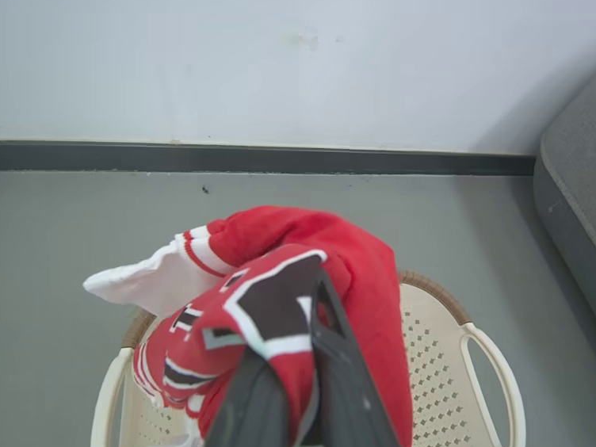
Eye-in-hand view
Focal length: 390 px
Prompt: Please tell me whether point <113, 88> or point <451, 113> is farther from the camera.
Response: point <451, 113>

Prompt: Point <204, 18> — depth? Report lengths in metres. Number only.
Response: 0.412

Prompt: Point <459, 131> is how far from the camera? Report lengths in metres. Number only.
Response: 0.588

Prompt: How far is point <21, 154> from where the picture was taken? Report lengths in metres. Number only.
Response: 0.493

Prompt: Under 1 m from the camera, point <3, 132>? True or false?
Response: true

